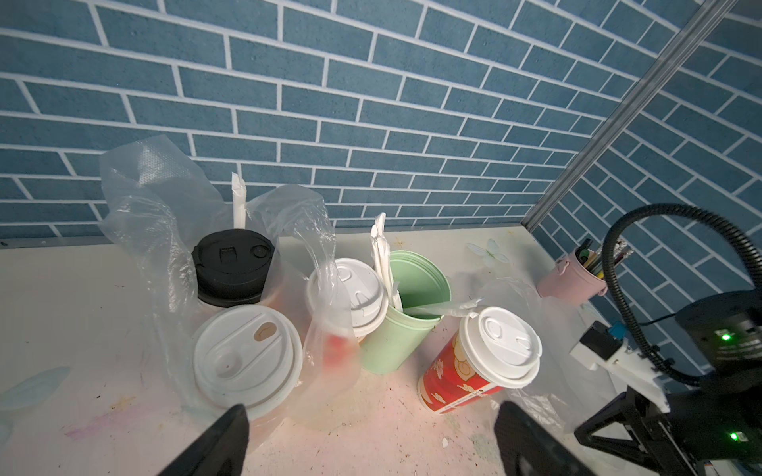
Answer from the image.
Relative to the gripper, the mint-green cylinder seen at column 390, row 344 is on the right.
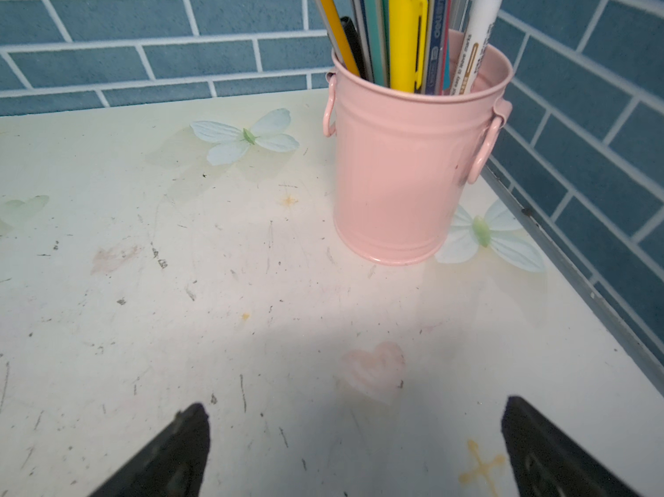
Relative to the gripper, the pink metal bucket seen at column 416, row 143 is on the right.
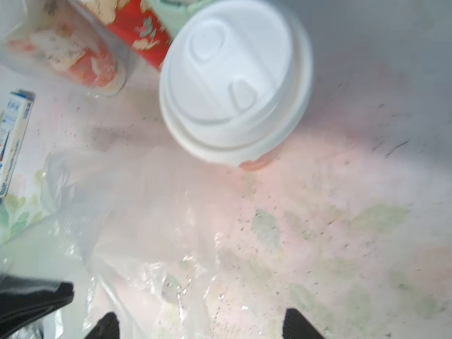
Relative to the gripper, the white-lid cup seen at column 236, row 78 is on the right.
